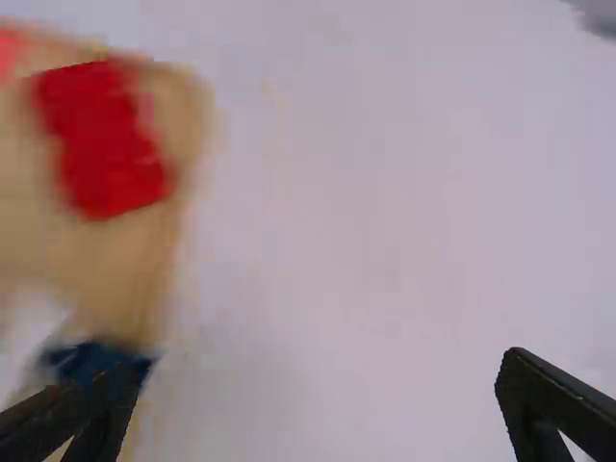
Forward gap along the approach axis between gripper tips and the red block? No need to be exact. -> 0.16 meters
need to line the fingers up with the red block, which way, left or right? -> left
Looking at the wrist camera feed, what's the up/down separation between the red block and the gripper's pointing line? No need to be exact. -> up: 0.02 meters
